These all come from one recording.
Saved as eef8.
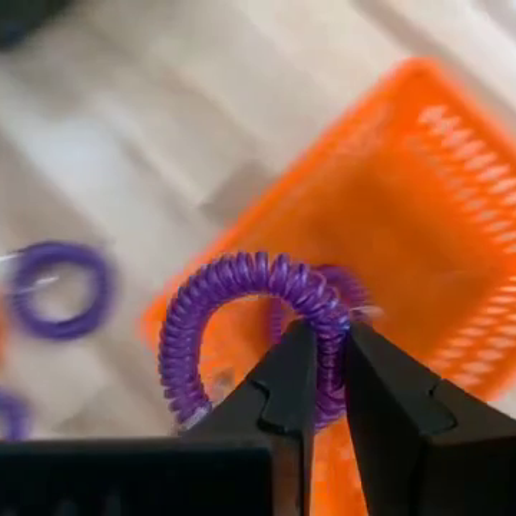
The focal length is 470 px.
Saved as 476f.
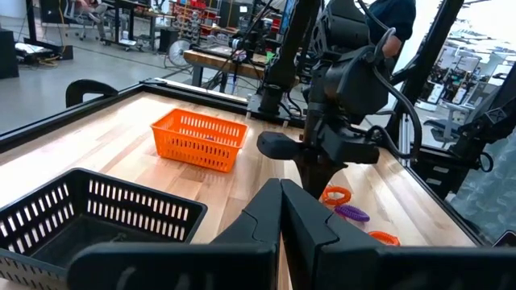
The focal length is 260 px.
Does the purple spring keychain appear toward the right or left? Right
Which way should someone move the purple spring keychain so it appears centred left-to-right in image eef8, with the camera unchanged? Right
